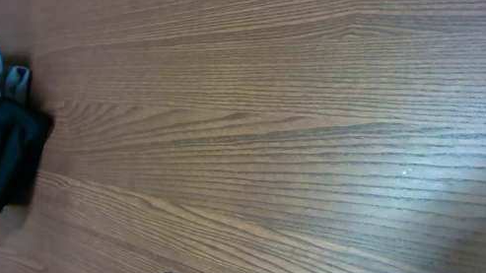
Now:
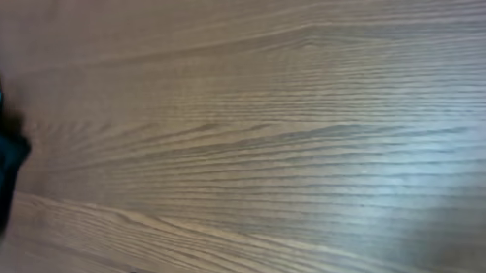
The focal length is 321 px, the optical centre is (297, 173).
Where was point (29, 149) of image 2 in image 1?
[52, 126]
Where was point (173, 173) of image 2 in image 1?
[199, 162]
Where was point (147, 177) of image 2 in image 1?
[172, 164]
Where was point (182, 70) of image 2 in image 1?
[214, 55]
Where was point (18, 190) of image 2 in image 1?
[43, 168]
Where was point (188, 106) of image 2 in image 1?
[218, 93]
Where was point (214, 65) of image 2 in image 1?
[247, 51]
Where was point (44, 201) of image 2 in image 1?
[69, 181]
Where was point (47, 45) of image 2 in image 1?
[77, 24]
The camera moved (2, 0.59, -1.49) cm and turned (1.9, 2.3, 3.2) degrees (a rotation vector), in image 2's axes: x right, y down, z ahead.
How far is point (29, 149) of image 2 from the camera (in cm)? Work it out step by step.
Match in image 1: (52, 126)
Lens distortion: small
Without the rotation = (52, 126) rotated by (-1.9, -2.3, -3.2) degrees = (30, 150)
Shift in x = 30 - 29 = 1 px, too small to triangulate
Depth ≈ 53.7 cm
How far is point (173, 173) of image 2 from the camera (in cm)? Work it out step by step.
Match in image 1: (199, 162)
Lens distortion: small
Without the rotation = (199, 162) rotated by (-1.9, -2.3, -3.2) degrees = (185, 178)
Shift in x = 185 - 173 = 12 px
Pixels from centre = 185 - 297 = -112 px
Depth = (focal length × move right - pixels from centre × move ahead) / shift = (321 × 2 - (-112) × (-1.49)) / 12 = (642 - 166.88) / 12 = 475.12 / 12 = 39.6 cm
